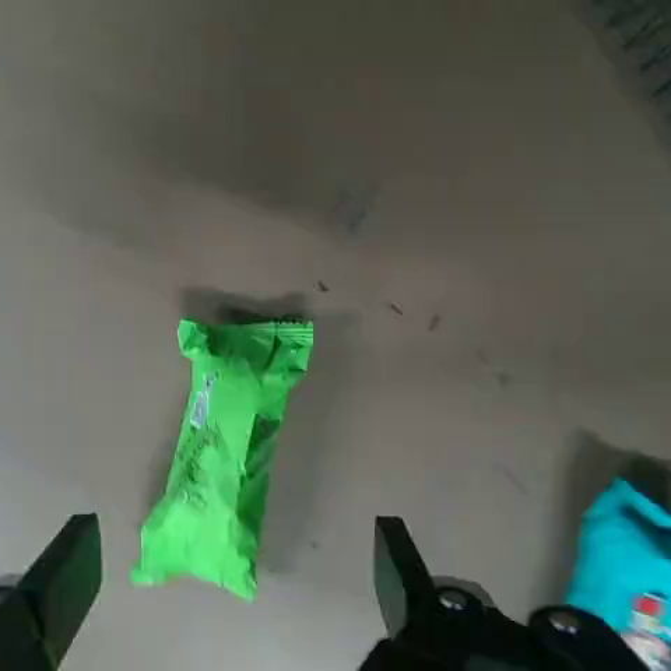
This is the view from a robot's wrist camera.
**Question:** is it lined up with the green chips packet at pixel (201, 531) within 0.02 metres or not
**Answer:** no

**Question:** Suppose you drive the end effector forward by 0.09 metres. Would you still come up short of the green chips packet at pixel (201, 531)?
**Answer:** no

